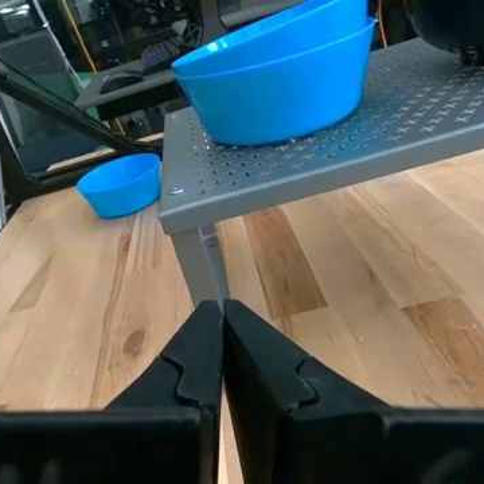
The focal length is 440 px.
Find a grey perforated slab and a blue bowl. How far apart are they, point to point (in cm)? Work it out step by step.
Grey perforated slab: at (441, 109), depth ≈ 22.9 cm
Blue bowl: at (265, 102), depth ≈ 23.3 cm
Difference across the image ≈ 9.3 cm
Depth difference = 23.3 - 22.9 = 0.4 cm
Straight-line distance = √(difference across the image² + depth difference²) = √(9.3² + 0.4²) = 9.3 cm
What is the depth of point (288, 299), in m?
0.346
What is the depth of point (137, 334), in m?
0.364
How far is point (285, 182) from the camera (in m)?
0.211
